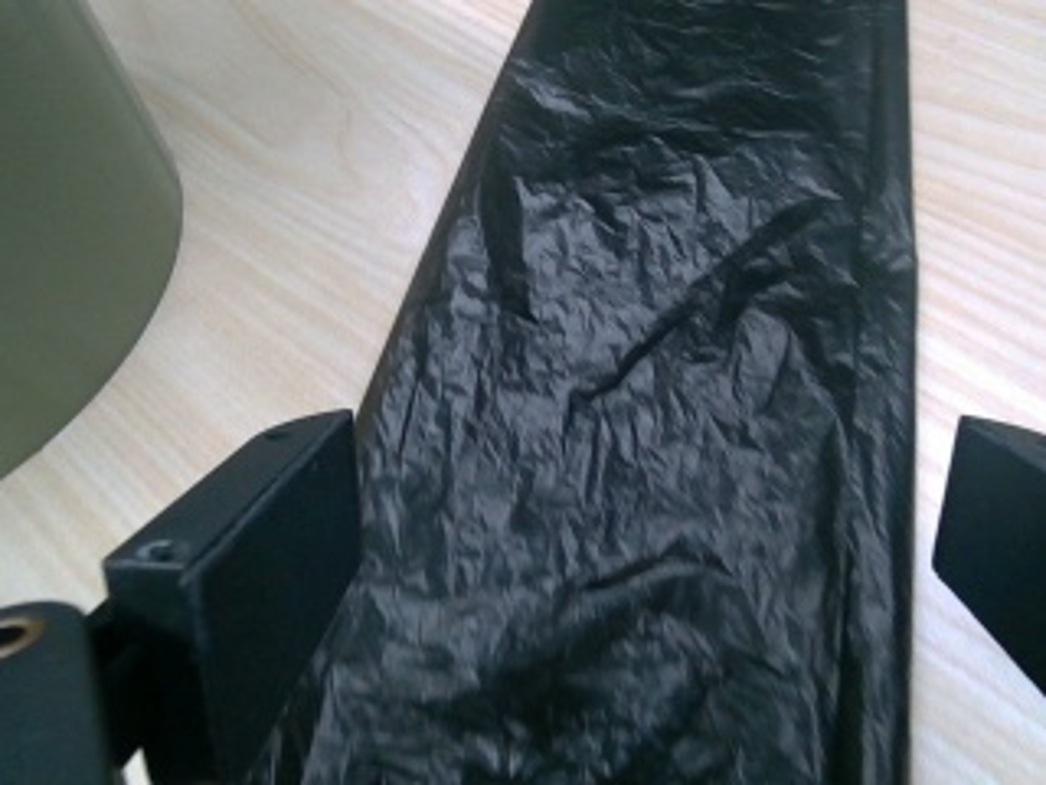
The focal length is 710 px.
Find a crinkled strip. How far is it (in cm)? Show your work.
Pixel: (668, 394)
Endpoints: (367, 392), (913, 392)
Size in pixels = 913 - 367 = 546 px
Real size ≈ 12.2 cm
Distance from the camera = focal length * real size / size in pixels = 710 * 12.2 / 546 = 15.9 cm
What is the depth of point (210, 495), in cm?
6.9
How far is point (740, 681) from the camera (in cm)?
12.8
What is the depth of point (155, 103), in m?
0.213
